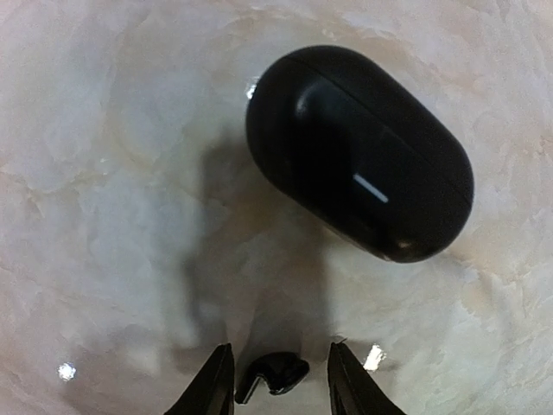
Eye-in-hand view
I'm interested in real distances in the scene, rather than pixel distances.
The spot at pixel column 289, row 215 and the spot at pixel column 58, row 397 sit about 14.7 cm from each other.
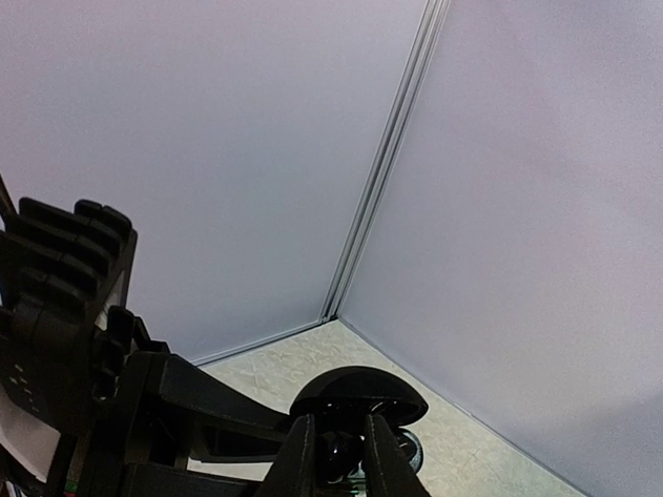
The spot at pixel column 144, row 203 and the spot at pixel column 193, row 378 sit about 37.0 cm from each other.
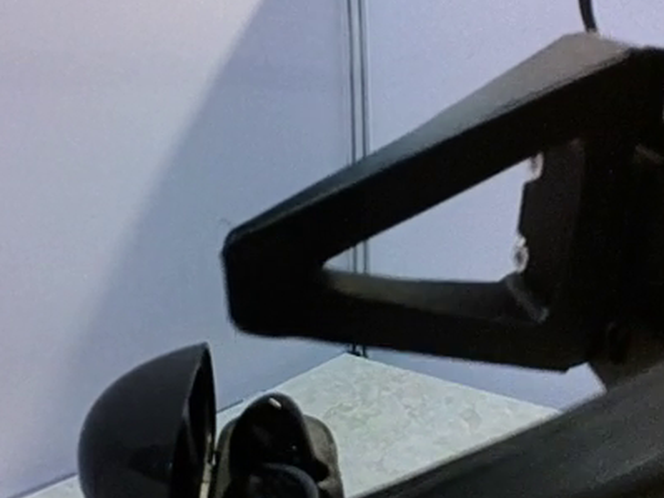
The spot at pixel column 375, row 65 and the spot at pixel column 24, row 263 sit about 69.1 cm from each other.
